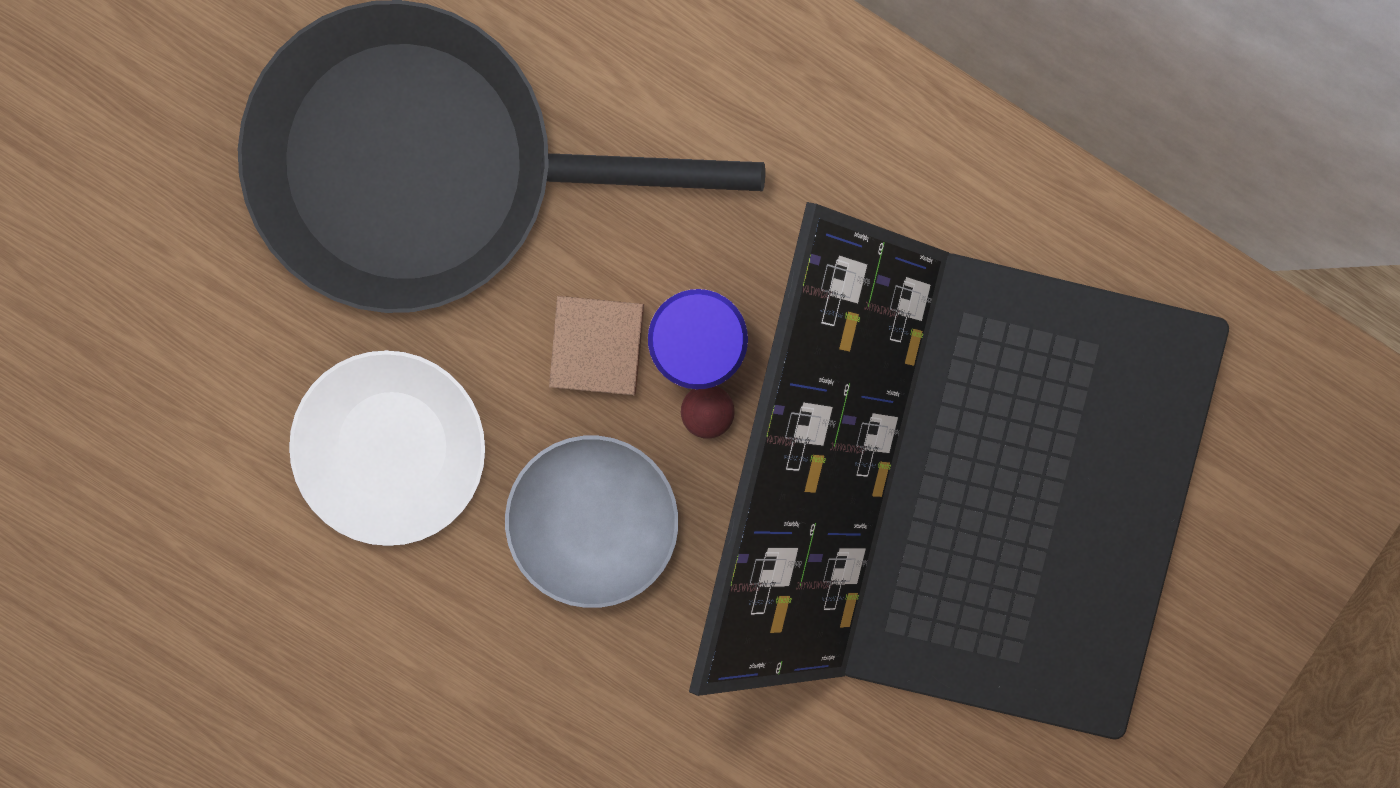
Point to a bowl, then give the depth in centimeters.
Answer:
[591,521], 130.4 centimeters

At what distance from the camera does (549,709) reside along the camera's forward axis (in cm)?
131.7

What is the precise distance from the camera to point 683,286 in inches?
51.05

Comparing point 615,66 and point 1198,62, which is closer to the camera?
point 615,66

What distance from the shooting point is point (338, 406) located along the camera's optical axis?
1.294 metres

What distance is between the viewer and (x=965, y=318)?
128.5cm

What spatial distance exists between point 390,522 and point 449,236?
0.766 ft

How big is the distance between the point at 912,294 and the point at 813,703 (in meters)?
0.343

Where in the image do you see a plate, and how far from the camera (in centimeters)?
(387, 448), 130.1 centimeters

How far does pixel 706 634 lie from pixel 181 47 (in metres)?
0.630

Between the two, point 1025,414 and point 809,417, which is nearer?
point 809,417

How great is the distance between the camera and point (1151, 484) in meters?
1.293

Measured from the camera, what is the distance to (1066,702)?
4.276 ft

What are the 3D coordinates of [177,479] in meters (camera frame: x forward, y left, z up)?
(1.307, 0.422, -0.069)

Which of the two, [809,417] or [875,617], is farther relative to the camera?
[875,617]

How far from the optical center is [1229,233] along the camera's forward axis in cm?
200.9

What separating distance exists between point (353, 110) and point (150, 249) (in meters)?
0.198

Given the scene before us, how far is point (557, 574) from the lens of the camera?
1.295m

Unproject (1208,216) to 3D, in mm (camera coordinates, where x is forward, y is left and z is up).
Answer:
(1991, -626, 219)
